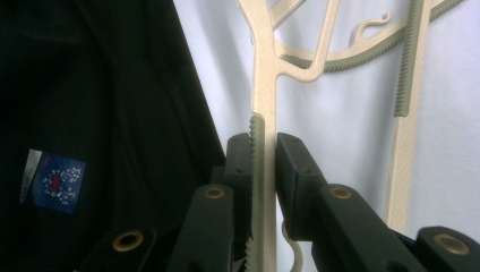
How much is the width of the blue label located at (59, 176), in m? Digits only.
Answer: 0.041
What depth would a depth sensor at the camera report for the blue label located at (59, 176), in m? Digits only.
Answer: 0.231
